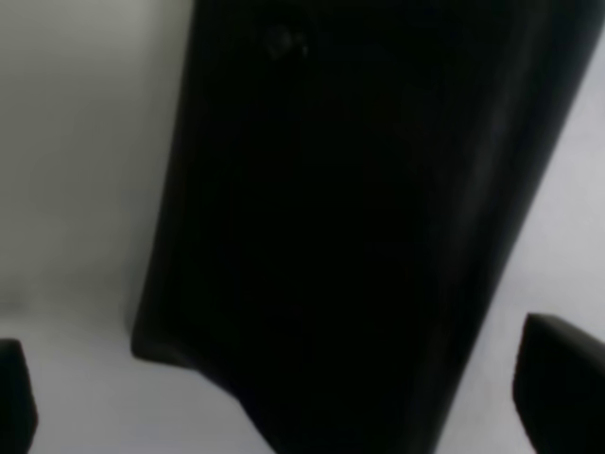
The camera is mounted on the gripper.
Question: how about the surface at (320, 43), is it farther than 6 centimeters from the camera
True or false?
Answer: True.

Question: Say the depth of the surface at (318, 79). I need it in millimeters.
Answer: The surface at (318, 79) sits about 113 millimeters away.

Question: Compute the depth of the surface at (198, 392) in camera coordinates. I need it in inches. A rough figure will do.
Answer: Estimated at 6 inches.

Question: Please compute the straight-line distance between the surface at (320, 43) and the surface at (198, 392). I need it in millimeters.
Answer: About 97 millimeters apart.

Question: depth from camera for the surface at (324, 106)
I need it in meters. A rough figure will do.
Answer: It's roughly 0.11 meters from the lens.

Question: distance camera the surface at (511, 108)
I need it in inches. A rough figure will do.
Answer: 4 inches from the camera.

